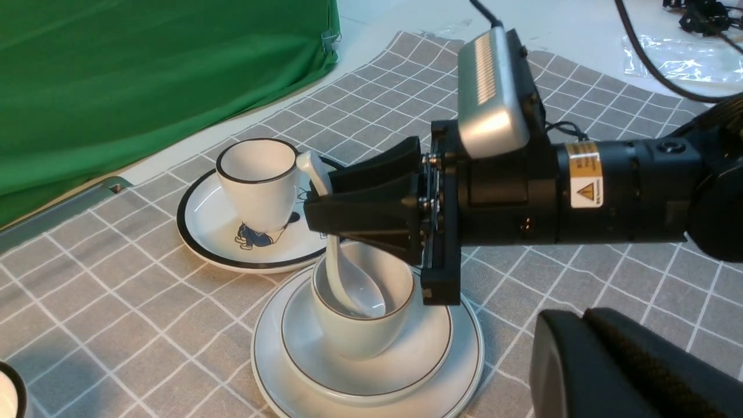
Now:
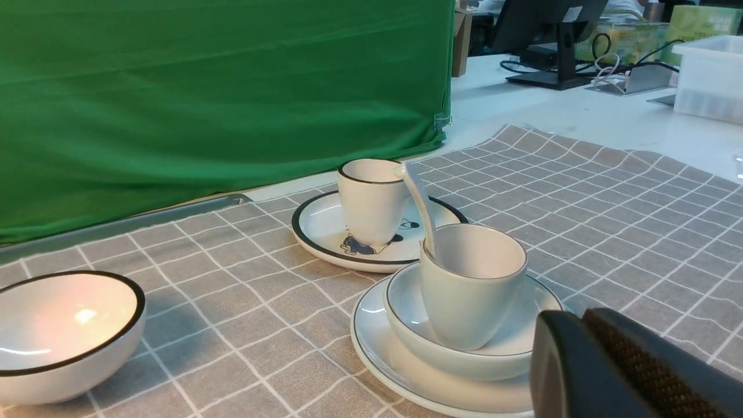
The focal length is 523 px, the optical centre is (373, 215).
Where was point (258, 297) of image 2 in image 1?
[153, 327]
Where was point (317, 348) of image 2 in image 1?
[222, 382]
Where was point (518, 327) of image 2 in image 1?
[416, 323]
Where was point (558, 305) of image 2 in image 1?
[446, 311]
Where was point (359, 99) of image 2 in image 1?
[232, 38]
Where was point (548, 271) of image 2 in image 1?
hidden
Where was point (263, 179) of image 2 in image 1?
[139, 153]
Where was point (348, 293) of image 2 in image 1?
[248, 303]
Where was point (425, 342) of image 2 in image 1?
[320, 390]
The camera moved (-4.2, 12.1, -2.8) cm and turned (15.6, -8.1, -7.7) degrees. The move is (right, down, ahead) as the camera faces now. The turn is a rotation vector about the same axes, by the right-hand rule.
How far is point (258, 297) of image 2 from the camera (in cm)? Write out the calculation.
Match in image 1: (153, 327)
Lens distortion: small
With the camera's turn undone = (153, 327) rotated by (-15.6, 8.1, 7.7) degrees = (197, 450)
Shift in y = 450 − 297 = 153 px
Pixels from centre = 450 − 215 = 235 px
Depth = (focal length × move down − pixels from centre × move ahead) / shift = (523 × 12.1 − 235 × (-2.8)) / 153 = (6328.3 − (-658)) / 153 = 6986.3 / 153 = 45.7 cm
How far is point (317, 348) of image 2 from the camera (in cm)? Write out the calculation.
Match in image 1: (222, 382)
Lens distortion: small
With the camera's turn undone = (222, 382) rotated by (-15.6, 8.1, 7.7) degrees = (253, 528)
Shift in y = 528 − 348 = 180 px
Pixels from centre = 528 − 215 = 313 px
Depth = (focal length × move down − pixels from centre × move ahead) / shift = (523 × 12.1 − 313 × (-2.8)) / 180 = (6328.3 − (-876.4)) / 180 = 7204.7 / 180 = 40.0 cm
